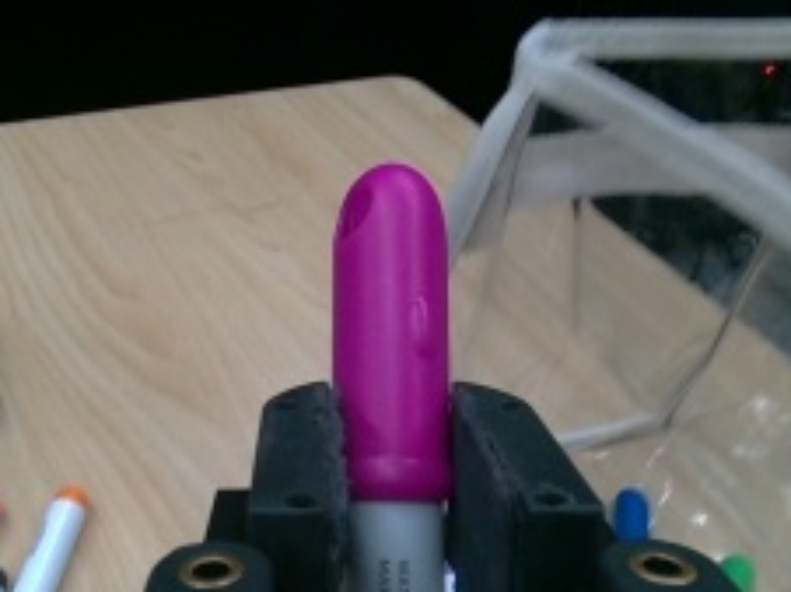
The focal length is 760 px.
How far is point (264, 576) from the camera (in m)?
0.069
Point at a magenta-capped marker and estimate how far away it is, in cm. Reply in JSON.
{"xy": [393, 380], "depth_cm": 10.7}
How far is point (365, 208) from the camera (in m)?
0.121
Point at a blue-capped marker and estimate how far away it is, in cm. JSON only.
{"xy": [631, 506], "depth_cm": 34.1}
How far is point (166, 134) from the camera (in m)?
0.559
